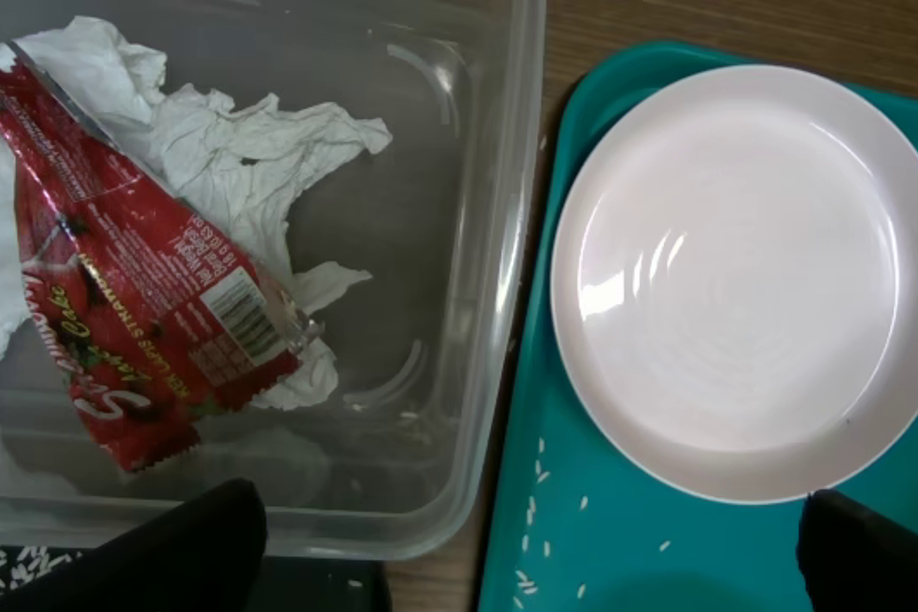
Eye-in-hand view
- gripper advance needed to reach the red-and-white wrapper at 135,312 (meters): 0.089
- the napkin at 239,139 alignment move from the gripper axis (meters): left: 0.101 / up: 0.042
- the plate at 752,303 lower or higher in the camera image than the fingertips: higher
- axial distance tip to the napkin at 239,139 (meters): 0.128
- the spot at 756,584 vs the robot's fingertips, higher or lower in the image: lower
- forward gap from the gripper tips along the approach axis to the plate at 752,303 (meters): 0.166
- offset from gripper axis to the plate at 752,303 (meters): right: 0.102 / down: 0.038
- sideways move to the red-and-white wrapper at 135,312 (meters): left: 0.126
